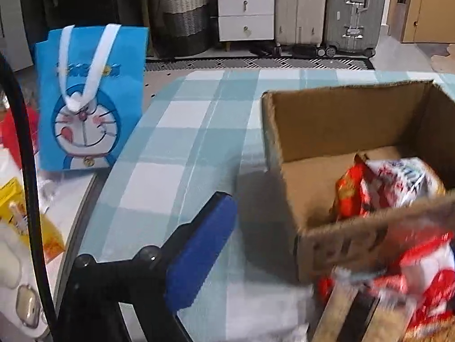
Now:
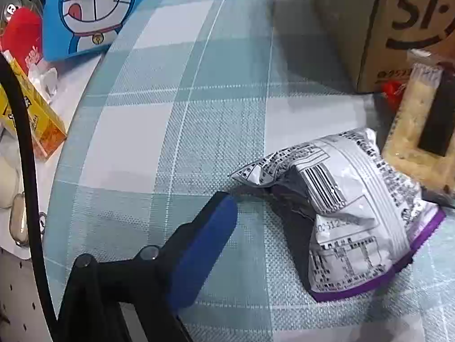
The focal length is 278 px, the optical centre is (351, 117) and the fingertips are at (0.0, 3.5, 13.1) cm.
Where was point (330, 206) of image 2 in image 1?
out of view
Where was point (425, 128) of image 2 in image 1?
[341, 331]
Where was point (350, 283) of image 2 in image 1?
out of view
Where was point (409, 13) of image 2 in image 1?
[326, 252]
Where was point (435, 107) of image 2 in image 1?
[349, 318]
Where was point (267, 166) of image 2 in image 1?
out of view
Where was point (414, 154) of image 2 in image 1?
out of view
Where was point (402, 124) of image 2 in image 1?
[324, 326]
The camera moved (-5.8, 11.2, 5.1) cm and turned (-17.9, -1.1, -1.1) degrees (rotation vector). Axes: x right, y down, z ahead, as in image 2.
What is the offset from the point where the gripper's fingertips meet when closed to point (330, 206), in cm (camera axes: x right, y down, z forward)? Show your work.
Same point in image 1: out of view, so can't triangulate
Depth by eye ~ 13.7 cm
Right of the camera ~ -1.1 cm
Down from the camera ~ 4.6 cm
From the fingertips = (right, down, depth) - fingertips = (-1.1, 4.6, 13.7) - (0.0, 3.5, 13.1) = (-1.1, 1.1, 0.6) cm
Would closing now pinch that exact spot? maybe
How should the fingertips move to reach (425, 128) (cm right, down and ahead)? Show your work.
Same point in image 1: (341, 331)
Lens distortion: too large to triangulate
Depth by eye ~ 18.6 cm
Right of the camera ~ 5.1 cm
Down from the camera ~ 0.7 cm
From the fingertips = (right, down, depth) - fingertips = (5.1, 0.7, 18.6) - (0.0, 3.5, 13.1) = (5.1, -2.8, 5.5) cm
Would closing now pinch that exact spot? no
